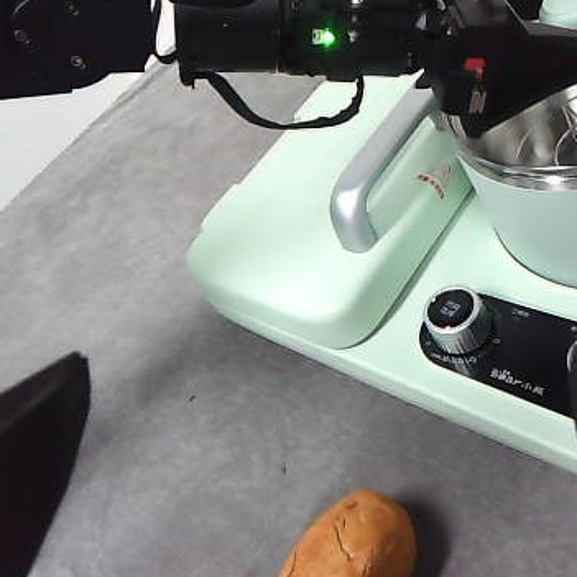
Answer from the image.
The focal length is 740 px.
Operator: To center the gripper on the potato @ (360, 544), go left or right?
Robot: Right.
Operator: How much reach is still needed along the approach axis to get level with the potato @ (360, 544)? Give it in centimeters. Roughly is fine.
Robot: 18 cm.
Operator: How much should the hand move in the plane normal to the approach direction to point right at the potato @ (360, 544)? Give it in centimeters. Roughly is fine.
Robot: Right: 2 cm, down: 22 cm.
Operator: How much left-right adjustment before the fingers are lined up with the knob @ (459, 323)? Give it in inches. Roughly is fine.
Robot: Right: 3 in.
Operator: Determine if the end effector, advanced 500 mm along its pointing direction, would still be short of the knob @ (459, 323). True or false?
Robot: False.
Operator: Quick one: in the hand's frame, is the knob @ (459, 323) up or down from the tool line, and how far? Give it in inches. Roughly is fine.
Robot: Down: 5 in.
